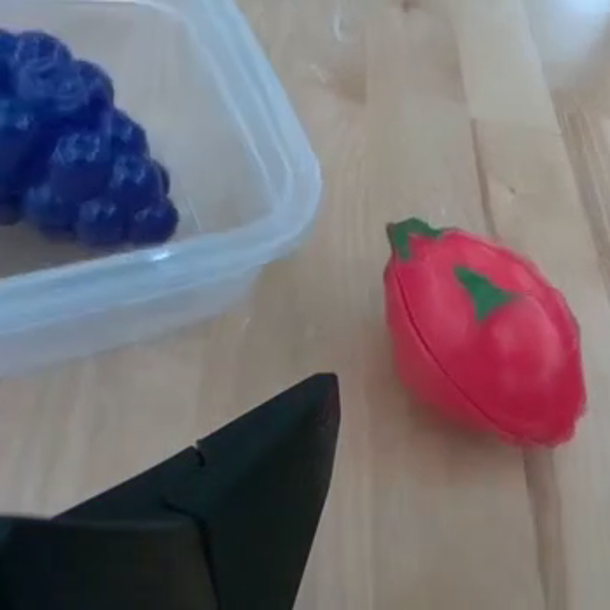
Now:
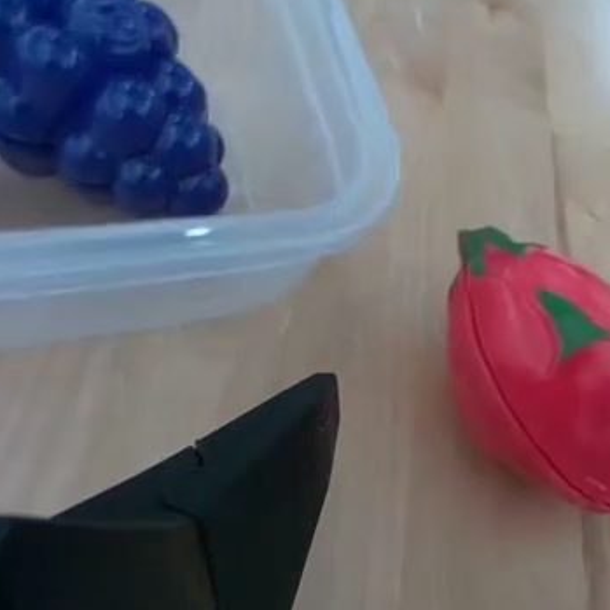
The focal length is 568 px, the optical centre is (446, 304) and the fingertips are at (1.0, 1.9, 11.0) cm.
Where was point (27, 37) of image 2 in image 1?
out of view
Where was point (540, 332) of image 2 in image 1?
[460, 303]
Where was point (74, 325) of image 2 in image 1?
[59, 350]
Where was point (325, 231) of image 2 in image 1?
[266, 241]
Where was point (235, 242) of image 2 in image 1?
[187, 262]
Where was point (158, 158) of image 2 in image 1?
[111, 196]
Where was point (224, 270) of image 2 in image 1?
[182, 286]
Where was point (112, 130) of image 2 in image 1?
[67, 178]
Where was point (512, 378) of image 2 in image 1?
[441, 344]
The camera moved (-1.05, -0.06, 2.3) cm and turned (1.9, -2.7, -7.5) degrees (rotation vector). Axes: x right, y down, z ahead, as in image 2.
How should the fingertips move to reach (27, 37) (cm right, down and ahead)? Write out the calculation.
Same point in image 1: out of view, so can't triangulate
Estimated depth ≈ 10.9 cm
Right of the camera ≈ -8.2 cm
Down from the camera ≈ -5.2 cm
Offset = (right, down, depth) − fingertips = (-8.2, -5.2, 10.9) − (1.0, 1.9, 11.0) = (-9.2, -7.1, -0.1) cm
If I closed now, would that point be between the fingertips? no
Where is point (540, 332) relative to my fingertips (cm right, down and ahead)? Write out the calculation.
Same point in image 1: (460, 303)
Lens distortion: small
Corrected for the turn = (460, 303) rotated by (-1.9, 2.7, 7.5) degrees = (486, 325)
Disparity in x = 486 − 540 = -54 px
Pixels from centre = 486 − 446 = 40 px
Depth = (focal length × move right − pixels from centre × move ahead) / disparity = (568 × (-1.05) − 40 × 2.3) / (-54) = (-596.4 − 92) / (-54) = -688.4 / (-54) = 12.7 cm
Right of the camera = (x − centre x) × depth / focal length = (540 − 446) × 12.7 / 568 = 2.1 cm
Down from the camera = (y − centre y) × depth / focal length = (332 − 304) × 12.7 / 568 = 0.6 cm
Offset = (right, down, depth) − fingertips = (2.1, 0.6, 12.7) − (1.0, 1.9, 11.0) = (1.1, -1.3, 1.7) cm
If I closed now, would that point be between the fingertips? no
